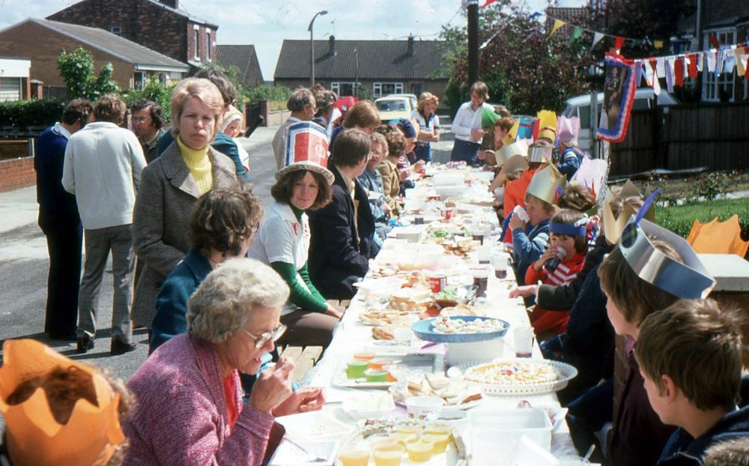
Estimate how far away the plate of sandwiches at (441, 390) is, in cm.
368.0
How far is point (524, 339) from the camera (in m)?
4.137
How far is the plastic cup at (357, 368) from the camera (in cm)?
395.9
